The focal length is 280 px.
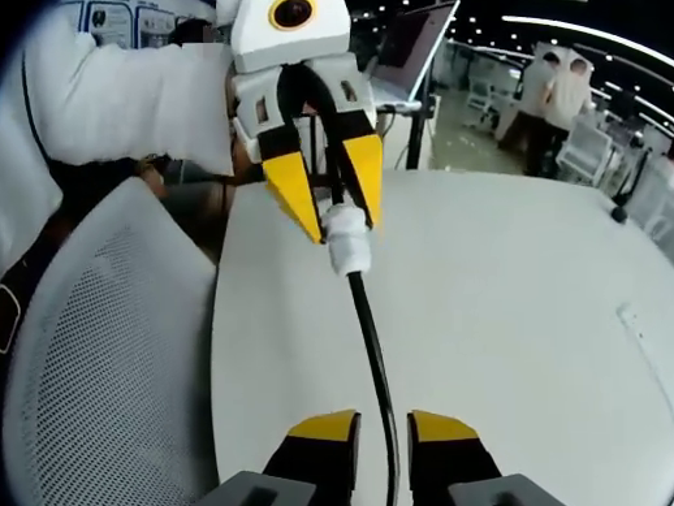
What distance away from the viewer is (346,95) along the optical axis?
156mm

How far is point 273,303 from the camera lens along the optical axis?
0.973 feet

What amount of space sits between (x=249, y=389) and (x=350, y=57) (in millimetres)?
282

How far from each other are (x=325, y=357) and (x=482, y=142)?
152.42 inches

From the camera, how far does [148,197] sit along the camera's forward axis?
0.254 metres

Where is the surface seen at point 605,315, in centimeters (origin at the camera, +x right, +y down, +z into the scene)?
(41.0, 8.5, 26.5)

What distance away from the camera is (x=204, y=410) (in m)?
0.226

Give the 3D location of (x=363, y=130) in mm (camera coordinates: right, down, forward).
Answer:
(13, -69, 144)

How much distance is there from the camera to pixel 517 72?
11.041 ft

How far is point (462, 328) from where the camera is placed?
26.8 centimetres

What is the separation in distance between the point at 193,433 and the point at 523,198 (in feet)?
2.326

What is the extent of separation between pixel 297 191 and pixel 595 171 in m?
2.839

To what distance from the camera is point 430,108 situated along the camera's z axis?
57.7cm

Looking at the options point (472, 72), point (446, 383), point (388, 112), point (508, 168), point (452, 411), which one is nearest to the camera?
point (452, 411)

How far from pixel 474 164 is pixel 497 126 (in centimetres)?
143.0

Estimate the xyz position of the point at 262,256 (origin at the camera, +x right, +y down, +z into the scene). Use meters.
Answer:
(-0.098, 0.004, 0.354)

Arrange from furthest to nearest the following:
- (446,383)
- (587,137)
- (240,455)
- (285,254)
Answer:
(587,137) → (285,254) → (446,383) → (240,455)

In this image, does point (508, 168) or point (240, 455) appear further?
point (508, 168)

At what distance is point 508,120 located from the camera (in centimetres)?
289.5

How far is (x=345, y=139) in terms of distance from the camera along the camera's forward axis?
0.142 metres

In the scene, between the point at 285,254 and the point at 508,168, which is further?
the point at 508,168

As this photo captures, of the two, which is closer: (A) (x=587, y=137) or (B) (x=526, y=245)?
(B) (x=526, y=245)

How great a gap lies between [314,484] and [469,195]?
21.40 inches
